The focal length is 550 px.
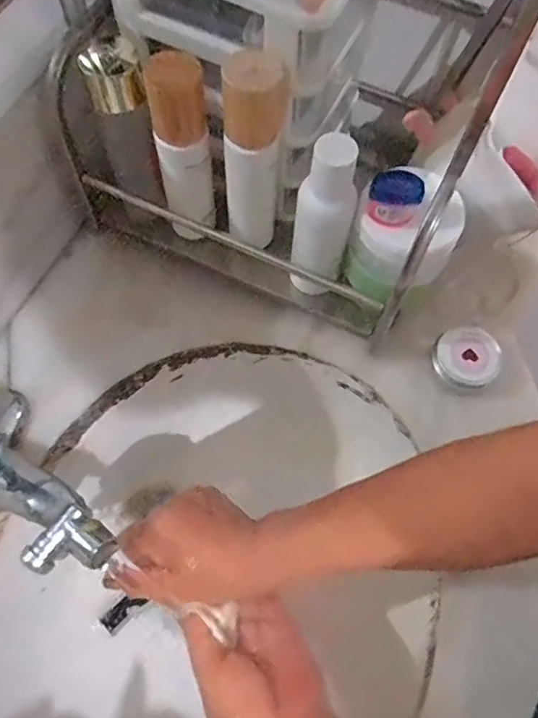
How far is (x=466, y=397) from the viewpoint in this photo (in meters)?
0.48

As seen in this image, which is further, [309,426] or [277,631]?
[309,426]

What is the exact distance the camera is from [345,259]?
1.447ft

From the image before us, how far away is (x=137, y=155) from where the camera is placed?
0.46 meters

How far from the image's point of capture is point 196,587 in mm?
404

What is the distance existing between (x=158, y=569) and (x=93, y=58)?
1.222 ft

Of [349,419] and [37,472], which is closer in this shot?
[37,472]

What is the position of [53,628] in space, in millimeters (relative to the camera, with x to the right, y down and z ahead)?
(-202, 253, 523)

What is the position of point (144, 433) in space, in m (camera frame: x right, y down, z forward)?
(-0.129, 0.078, 0.580)

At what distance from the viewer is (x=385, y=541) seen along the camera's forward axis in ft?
1.15

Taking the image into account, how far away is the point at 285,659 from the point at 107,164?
0.40 m

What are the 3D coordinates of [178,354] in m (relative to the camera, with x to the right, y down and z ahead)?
(-0.085, -0.004, 0.519)

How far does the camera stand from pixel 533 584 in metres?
0.42

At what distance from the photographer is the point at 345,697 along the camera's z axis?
18.56 inches

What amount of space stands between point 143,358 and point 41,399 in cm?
9.5

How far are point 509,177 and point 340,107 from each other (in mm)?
172

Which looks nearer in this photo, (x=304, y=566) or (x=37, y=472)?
(x=304, y=566)

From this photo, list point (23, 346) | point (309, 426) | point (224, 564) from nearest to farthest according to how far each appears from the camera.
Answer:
point (224, 564) < point (23, 346) < point (309, 426)

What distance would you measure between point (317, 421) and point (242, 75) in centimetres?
33.3

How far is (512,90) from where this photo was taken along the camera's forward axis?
17.67 inches

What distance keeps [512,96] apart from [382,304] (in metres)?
0.21

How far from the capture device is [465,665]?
0.42 metres

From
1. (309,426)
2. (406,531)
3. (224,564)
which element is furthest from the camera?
(309,426)
